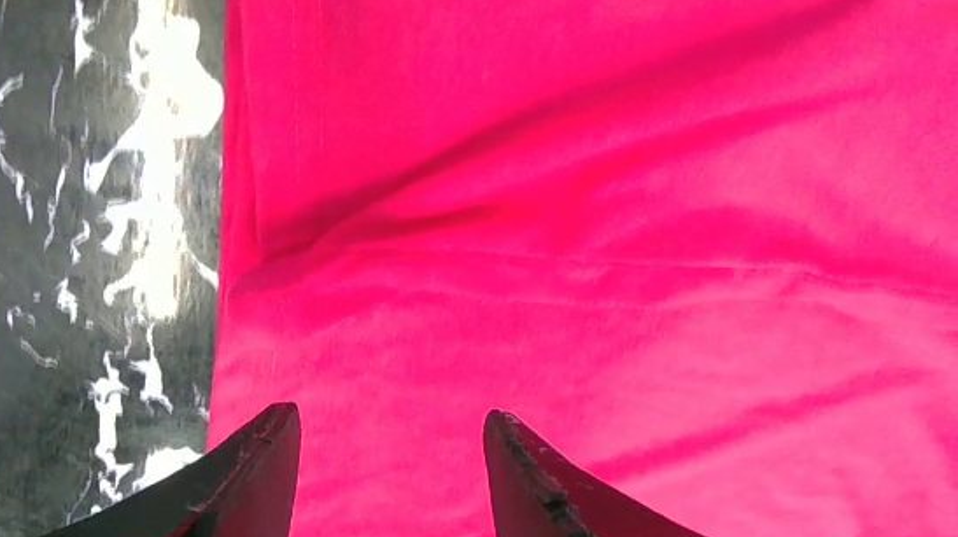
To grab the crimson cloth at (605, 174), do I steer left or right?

I'd say right.

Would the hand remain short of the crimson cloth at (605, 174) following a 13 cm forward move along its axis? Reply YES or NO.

NO.

